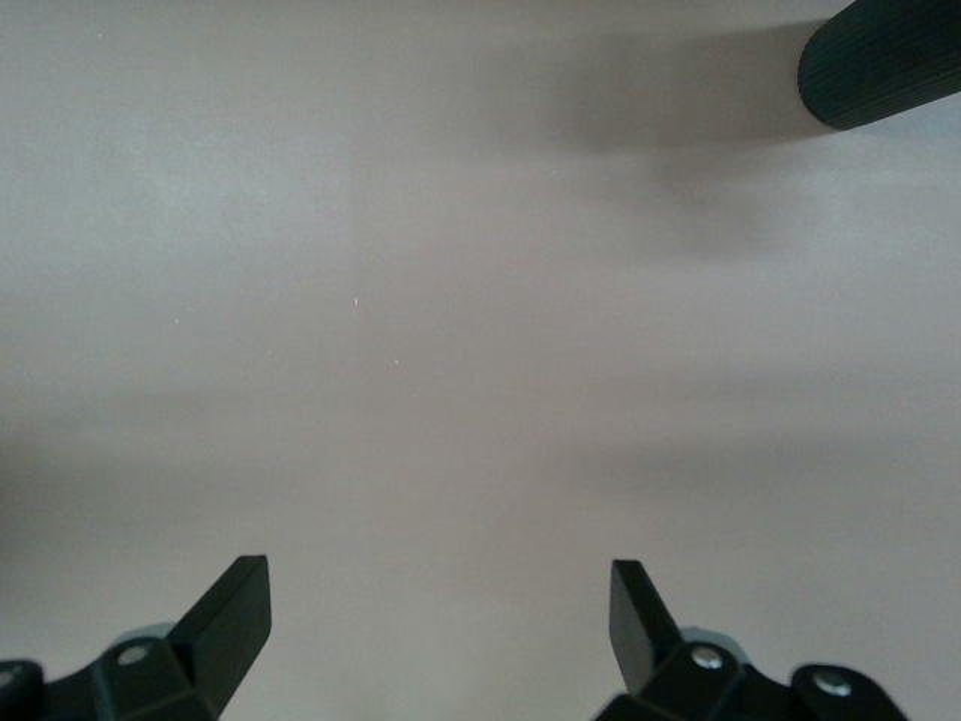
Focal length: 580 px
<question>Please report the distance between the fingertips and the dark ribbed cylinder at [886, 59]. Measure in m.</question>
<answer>0.447 metres</answer>
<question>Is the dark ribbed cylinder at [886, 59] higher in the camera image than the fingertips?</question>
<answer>yes</answer>
